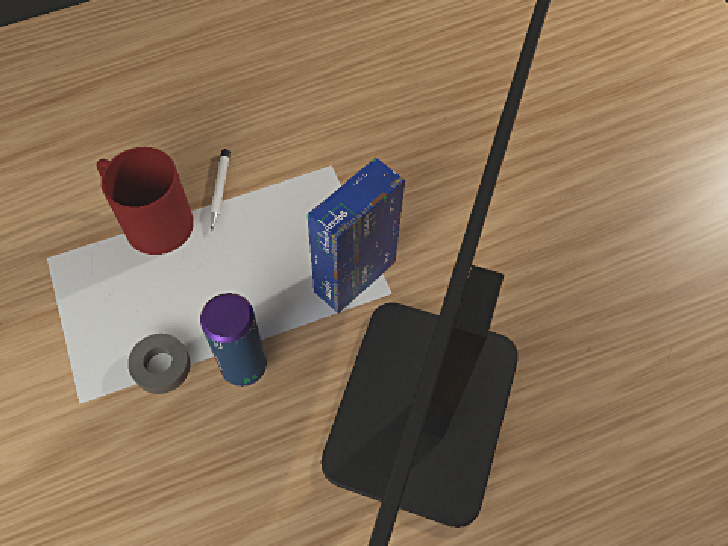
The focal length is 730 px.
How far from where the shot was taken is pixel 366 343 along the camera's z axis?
0.822 meters

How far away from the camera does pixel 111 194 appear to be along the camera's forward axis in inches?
32.96

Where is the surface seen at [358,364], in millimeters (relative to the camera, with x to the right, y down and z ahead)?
(-6, 102, 810)

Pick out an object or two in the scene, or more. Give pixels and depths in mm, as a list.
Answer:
- can (234, 338): 690 mm
- mug (143, 187): 892 mm
- marker (219, 187): 917 mm
- box (355, 234): 728 mm

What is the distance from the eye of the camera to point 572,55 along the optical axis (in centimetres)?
104.7

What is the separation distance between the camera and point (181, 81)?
39.97 inches

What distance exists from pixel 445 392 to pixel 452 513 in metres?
0.159

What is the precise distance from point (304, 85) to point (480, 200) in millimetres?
667

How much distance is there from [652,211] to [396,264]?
0.326m

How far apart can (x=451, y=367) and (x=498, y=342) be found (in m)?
0.236

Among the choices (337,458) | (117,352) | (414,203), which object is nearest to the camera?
(337,458)

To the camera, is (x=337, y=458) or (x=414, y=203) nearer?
(x=337, y=458)

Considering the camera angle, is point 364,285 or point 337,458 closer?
point 337,458

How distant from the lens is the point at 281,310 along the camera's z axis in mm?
850

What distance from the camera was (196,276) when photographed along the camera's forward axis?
86.9 cm

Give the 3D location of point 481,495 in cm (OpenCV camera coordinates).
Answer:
(11.9, 22.6, 74.7)

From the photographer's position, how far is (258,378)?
2.626ft

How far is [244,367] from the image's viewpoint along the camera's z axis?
755 mm
